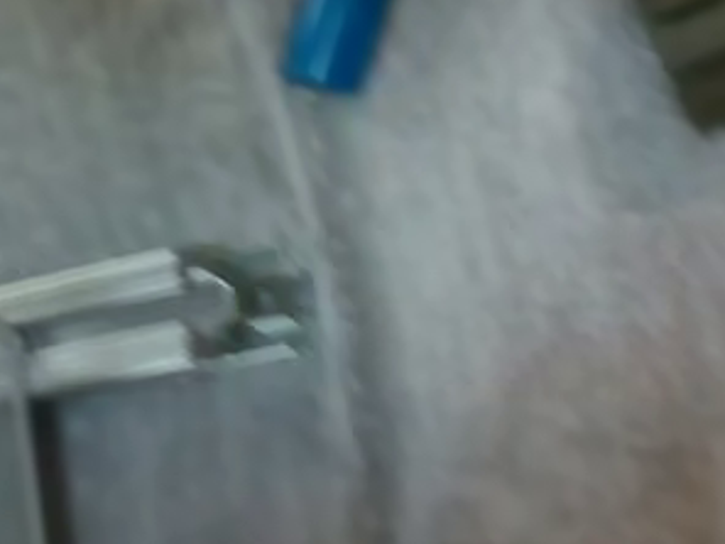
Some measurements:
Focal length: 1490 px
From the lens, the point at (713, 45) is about 25.2 cm away.
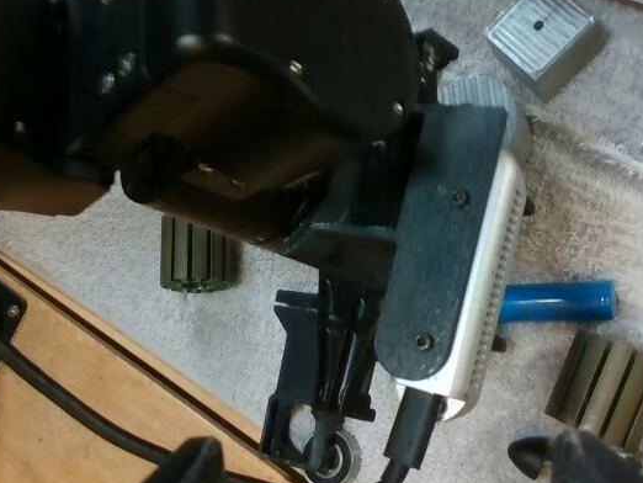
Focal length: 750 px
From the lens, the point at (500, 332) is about 36.3 cm away.
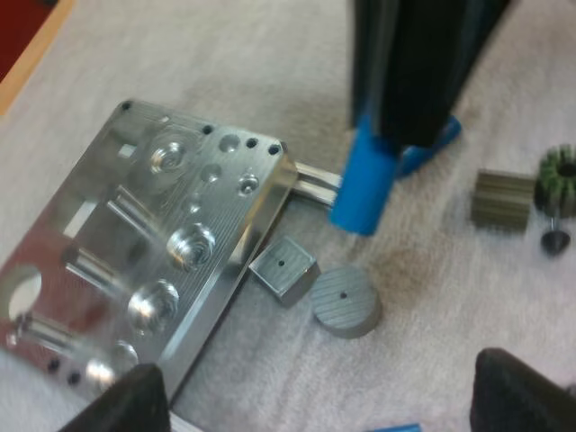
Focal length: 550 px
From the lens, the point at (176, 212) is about 43.9 cm away.
